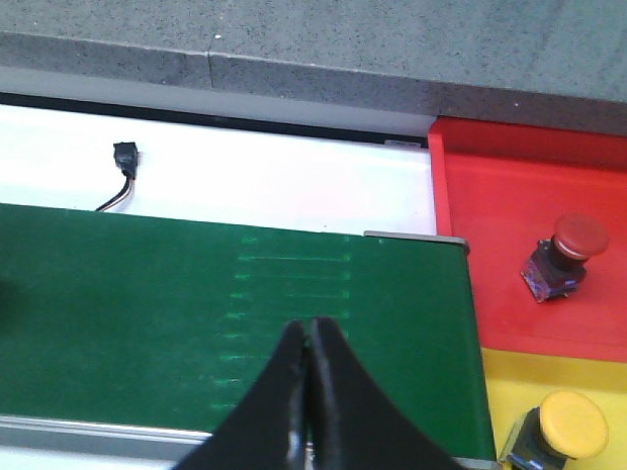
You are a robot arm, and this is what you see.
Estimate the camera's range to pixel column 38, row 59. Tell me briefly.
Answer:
The range from the camera to pixel column 38, row 59 is 0.468 metres.
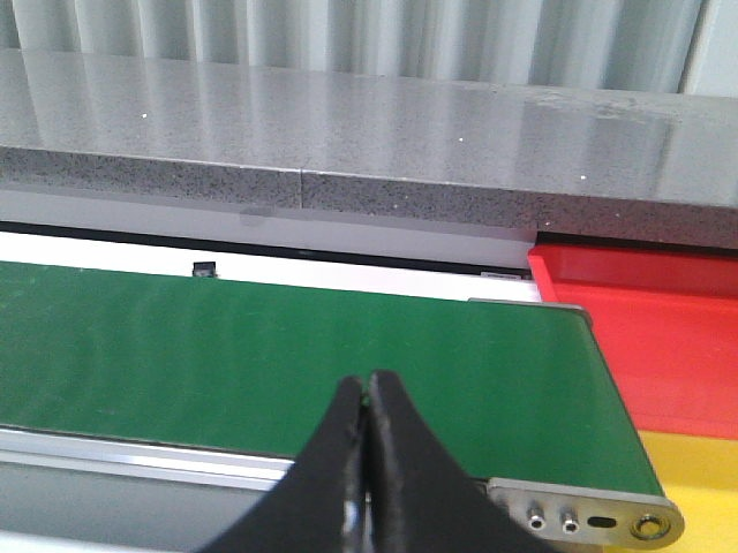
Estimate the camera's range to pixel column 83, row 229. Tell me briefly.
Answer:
The range from the camera to pixel column 83, row 229 is 0.600 metres.
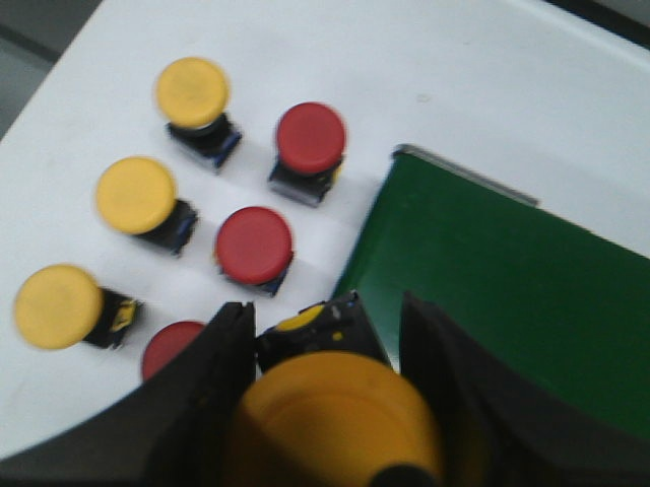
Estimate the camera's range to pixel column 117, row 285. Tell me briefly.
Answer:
The range from the camera to pixel column 117, row 285 is 0.304 metres.
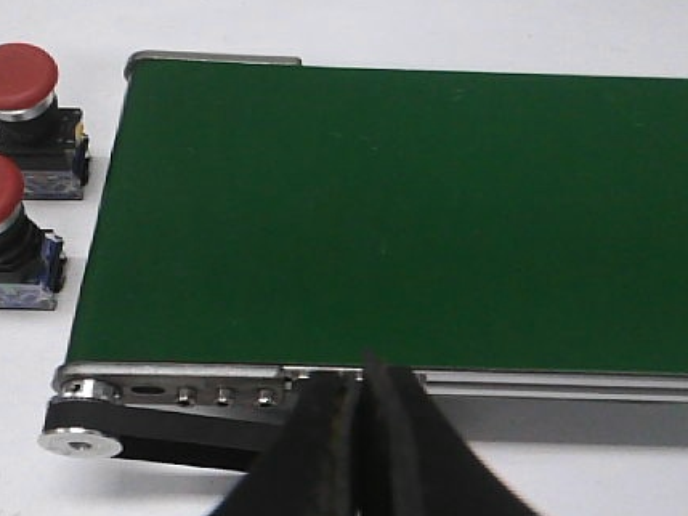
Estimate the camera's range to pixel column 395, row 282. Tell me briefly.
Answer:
The range from the camera to pixel column 395, row 282 is 0.302 metres.
